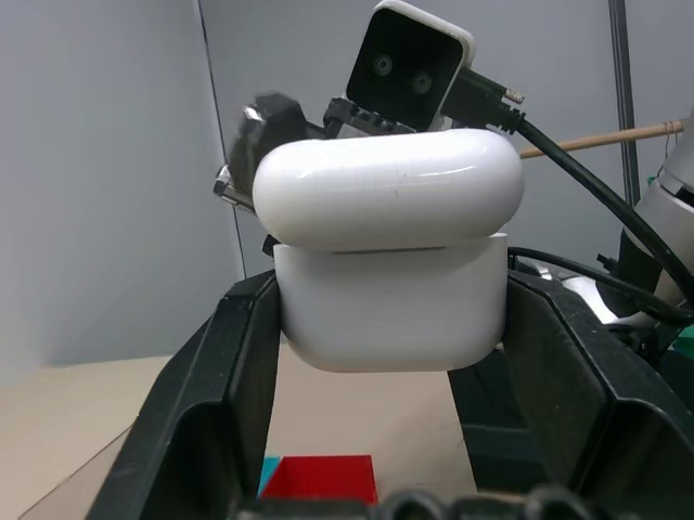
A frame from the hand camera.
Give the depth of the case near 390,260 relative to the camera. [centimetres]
8.7

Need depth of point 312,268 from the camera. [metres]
0.089

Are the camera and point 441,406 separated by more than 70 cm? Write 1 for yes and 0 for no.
0

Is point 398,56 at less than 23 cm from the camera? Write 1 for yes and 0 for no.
1

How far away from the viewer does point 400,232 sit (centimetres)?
7.6

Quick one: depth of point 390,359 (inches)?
3.6

